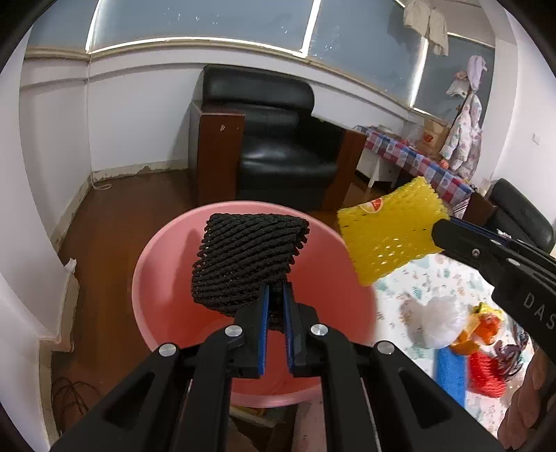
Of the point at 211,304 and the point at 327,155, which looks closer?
the point at 211,304

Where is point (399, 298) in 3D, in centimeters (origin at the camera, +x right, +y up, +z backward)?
(15.6, -7.9, -23.3)

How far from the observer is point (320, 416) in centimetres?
16.2

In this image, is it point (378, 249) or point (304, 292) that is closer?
point (378, 249)

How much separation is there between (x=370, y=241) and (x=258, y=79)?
1.448m

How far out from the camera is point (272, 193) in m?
1.061

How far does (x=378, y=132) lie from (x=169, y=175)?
187.8 centimetres

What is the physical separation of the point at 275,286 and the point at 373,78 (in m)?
2.304

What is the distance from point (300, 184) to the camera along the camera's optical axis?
42.04 inches

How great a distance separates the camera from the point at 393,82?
161.2cm

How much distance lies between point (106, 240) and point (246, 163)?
2.566ft

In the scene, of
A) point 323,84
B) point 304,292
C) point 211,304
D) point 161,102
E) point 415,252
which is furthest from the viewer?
point 323,84

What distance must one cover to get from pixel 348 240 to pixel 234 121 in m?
0.787

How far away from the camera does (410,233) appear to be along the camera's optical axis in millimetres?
125

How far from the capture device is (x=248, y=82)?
111.0cm

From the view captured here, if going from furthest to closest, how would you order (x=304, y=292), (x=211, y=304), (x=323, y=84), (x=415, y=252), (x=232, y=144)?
(x=323, y=84) > (x=232, y=144) > (x=304, y=292) > (x=211, y=304) > (x=415, y=252)

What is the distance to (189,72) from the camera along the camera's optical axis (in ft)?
3.401

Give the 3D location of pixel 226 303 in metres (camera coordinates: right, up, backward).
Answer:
(-0.037, -0.049, -0.148)

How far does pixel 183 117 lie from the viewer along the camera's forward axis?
1.248 meters

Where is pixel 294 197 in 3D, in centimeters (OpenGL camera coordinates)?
(9.2, 20.8, -113.5)

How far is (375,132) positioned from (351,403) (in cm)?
216.2

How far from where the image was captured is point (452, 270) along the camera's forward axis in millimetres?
294

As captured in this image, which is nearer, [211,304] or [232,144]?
[211,304]
